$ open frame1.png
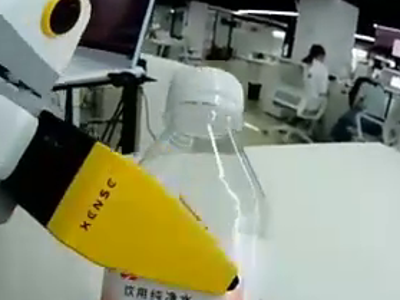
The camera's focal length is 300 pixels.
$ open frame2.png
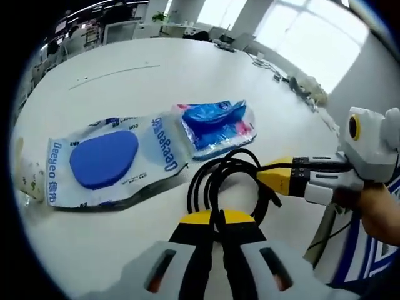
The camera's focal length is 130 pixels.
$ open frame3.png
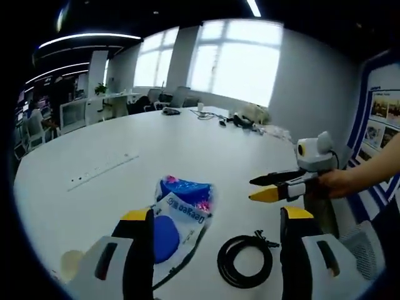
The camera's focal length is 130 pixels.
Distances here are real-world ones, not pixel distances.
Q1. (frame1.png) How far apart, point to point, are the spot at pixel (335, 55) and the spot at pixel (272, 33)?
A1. 4.2 feet

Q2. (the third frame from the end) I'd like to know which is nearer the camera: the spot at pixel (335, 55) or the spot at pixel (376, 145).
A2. the spot at pixel (376, 145)

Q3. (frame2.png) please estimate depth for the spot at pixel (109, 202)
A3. 0.3 feet

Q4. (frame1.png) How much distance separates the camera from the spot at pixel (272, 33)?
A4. 17.3 feet

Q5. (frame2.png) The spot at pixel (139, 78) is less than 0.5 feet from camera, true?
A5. nope

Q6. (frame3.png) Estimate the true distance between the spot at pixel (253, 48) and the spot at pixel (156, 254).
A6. 8.7 feet

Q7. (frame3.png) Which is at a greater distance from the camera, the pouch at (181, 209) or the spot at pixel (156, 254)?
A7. the pouch at (181, 209)

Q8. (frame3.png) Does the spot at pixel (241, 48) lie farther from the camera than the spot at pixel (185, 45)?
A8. nope

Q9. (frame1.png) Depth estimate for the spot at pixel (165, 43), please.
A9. 17.0 feet

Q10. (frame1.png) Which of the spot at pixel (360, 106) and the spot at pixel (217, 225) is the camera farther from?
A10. the spot at pixel (360, 106)

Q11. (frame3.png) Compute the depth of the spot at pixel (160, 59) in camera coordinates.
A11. 8.6 feet

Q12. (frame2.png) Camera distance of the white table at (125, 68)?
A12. 0.8 feet

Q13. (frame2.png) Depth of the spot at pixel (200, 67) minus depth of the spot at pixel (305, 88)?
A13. -1.8 feet

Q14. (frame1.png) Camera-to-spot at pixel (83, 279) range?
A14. 0.8 feet

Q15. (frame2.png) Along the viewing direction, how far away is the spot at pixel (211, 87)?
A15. 1.0 feet

